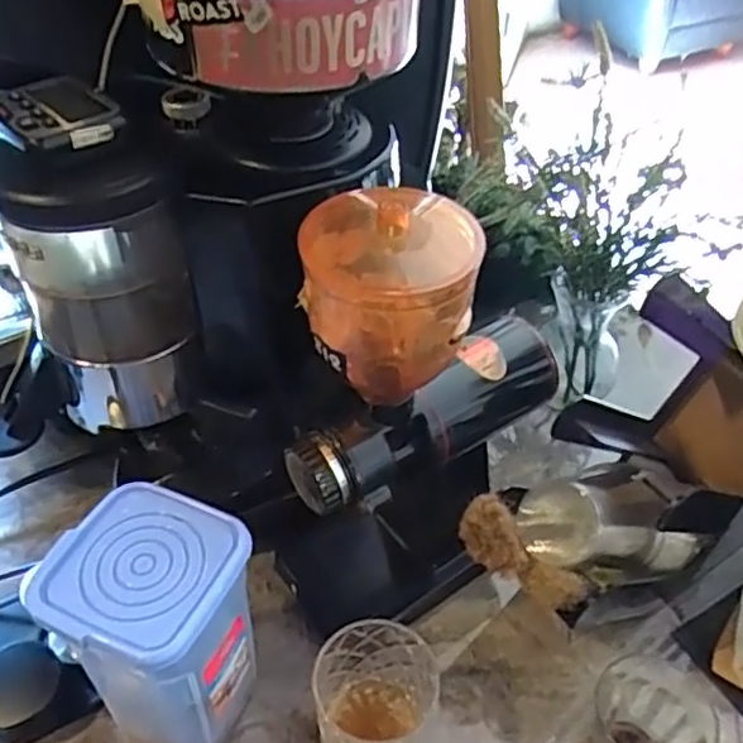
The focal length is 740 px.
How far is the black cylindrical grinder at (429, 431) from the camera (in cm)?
54.7
